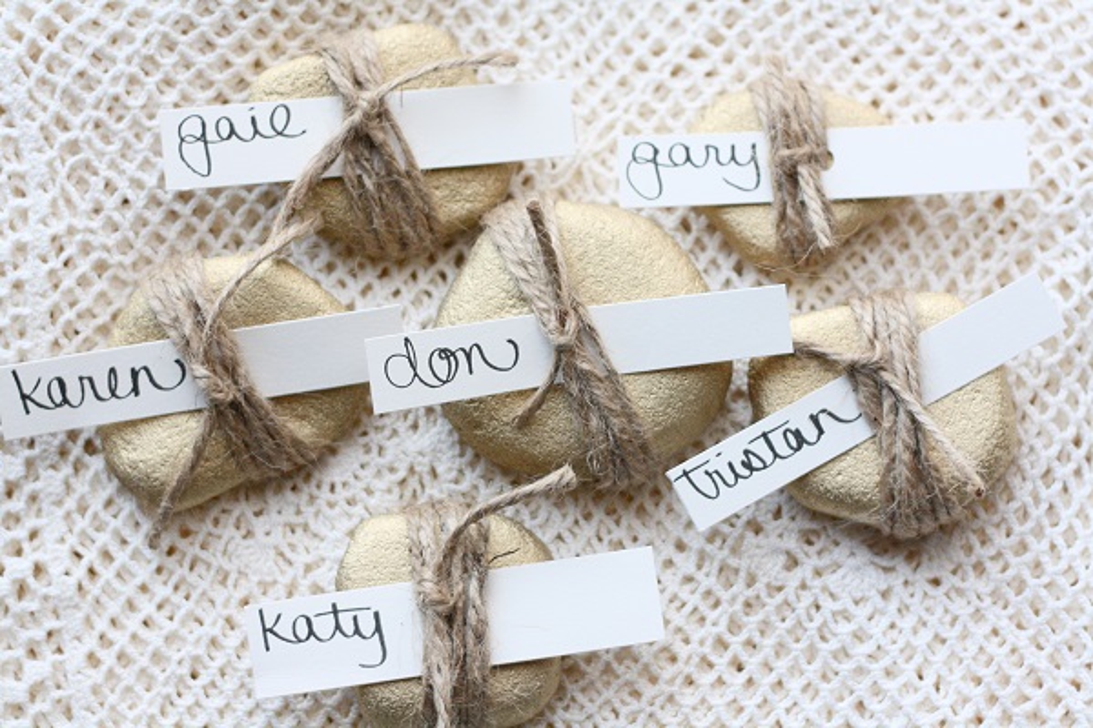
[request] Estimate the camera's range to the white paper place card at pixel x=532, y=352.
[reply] 0.338 metres.
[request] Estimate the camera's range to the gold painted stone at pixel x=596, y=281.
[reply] 0.343 metres.
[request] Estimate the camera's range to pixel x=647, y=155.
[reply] 0.353 metres.
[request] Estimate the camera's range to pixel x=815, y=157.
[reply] 0.350 metres.
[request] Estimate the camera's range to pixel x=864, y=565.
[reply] 0.354 metres.
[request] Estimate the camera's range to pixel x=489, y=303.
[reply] 0.343 metres.
